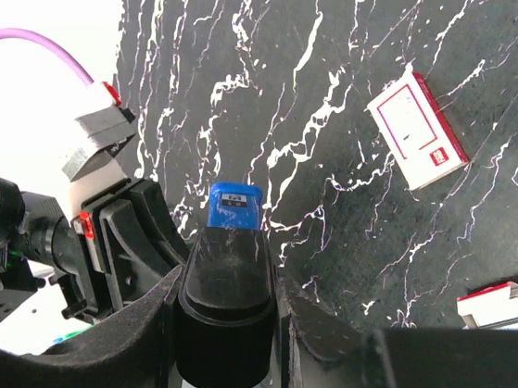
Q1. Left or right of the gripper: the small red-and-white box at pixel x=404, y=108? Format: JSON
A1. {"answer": "right"}

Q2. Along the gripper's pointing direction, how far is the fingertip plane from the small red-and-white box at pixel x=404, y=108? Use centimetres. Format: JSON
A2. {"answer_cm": 14.7}

